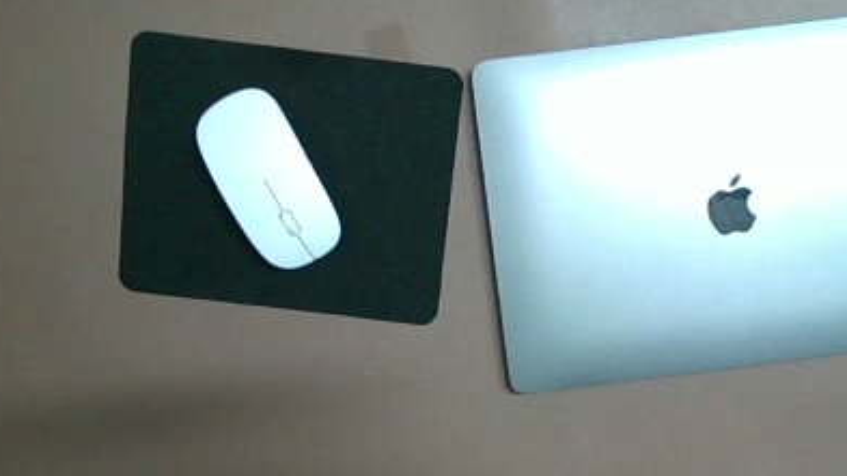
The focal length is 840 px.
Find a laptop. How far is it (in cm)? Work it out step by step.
Pixel: (736, 199)
Endpoints: (711, 35), (751, 365)
Size in the image = sqrt((751 - 711)**2 + (365 - 35)**2) = 332 px
Physical size ~ 21.0 cm
Depth = focal length * physical size / size in the image = 840 * 21.0 / 332 = 53.1 cm
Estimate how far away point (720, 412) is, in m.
0.557
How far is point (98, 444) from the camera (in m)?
0.554
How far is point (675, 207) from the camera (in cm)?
53.0
